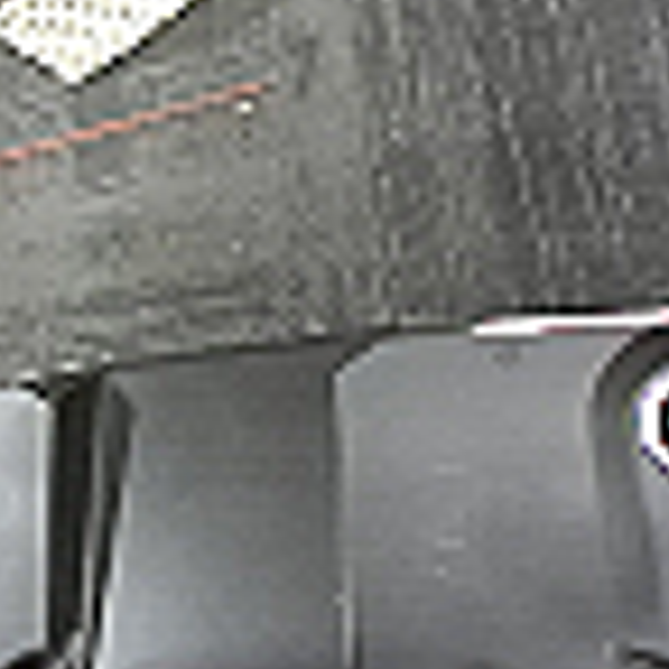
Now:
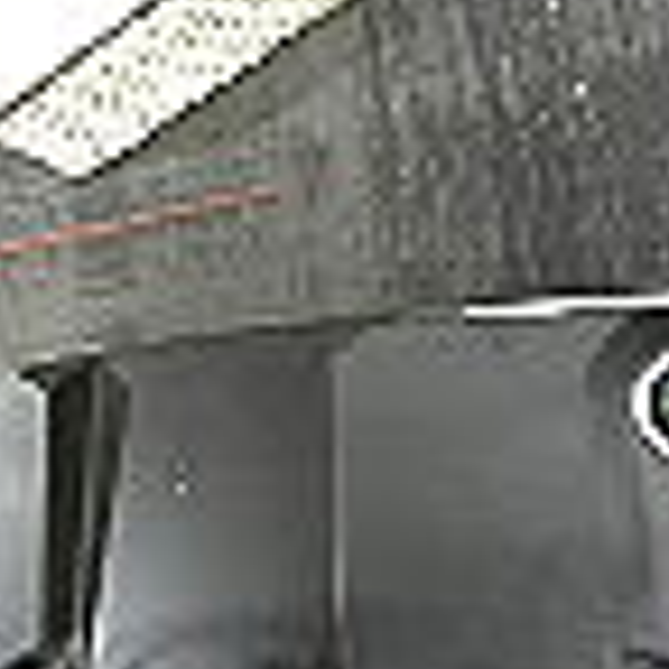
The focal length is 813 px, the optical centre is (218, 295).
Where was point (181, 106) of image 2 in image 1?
[172, 11]
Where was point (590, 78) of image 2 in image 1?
out of view
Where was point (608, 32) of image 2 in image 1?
out of view
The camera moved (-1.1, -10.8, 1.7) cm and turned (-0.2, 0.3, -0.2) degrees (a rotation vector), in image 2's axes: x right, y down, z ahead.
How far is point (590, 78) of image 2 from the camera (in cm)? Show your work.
Same point in image 1: out of view, so can't triangulate
Estimated depth ≈ 65.7 cm
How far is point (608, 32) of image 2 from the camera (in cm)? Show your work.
Same point in image 1: out of view, so can't triangulate
Estimated depth ≈ 65.4 cm
